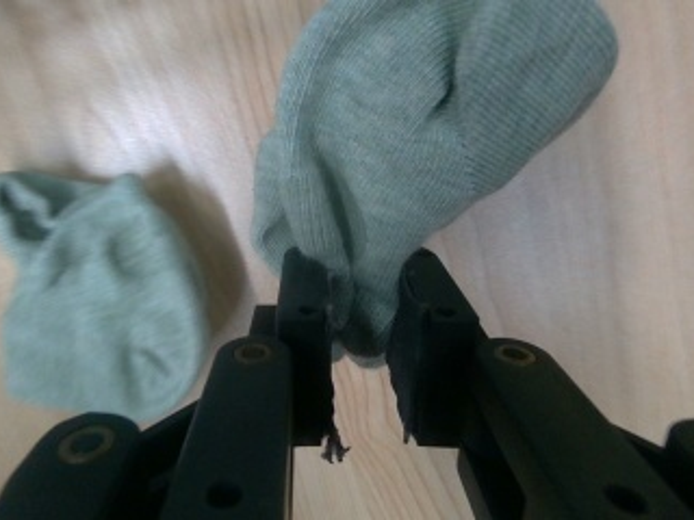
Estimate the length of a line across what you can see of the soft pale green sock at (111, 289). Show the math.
Physical span ≈ 6.2 cm
Opposite edges: (9, 307), (197, 275)
Apparent span = √((197 - 9)² + (307 - 275)²) = 191 px
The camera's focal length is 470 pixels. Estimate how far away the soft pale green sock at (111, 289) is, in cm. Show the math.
Distance = focal length · physical span / apparent span = 470 · 6.2 / 191 = 15.3 cm
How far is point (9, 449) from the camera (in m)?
0.18
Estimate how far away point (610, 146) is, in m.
0.16
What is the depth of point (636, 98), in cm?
15.4
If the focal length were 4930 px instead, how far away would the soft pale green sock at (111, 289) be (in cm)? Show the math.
Distance = focal length · physical span / apparent span = 4930 · 6.2 / 191 = 160.0 cm
